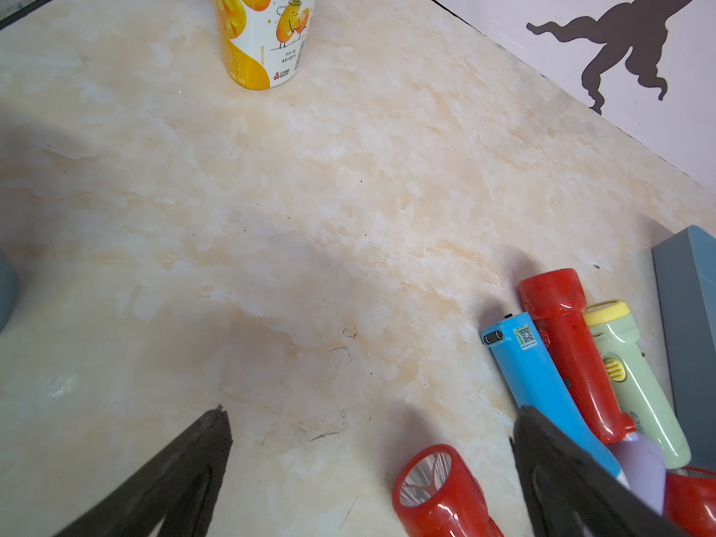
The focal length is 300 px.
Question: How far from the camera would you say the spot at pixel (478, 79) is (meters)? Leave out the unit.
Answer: 0.369

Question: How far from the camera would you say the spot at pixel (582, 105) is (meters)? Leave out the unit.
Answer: 0.438

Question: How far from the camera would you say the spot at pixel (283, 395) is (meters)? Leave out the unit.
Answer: 0.181

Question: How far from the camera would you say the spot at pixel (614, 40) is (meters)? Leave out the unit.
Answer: 0.425

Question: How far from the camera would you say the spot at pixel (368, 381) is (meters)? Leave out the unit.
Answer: 0.199

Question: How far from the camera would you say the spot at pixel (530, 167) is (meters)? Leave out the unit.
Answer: 0.339

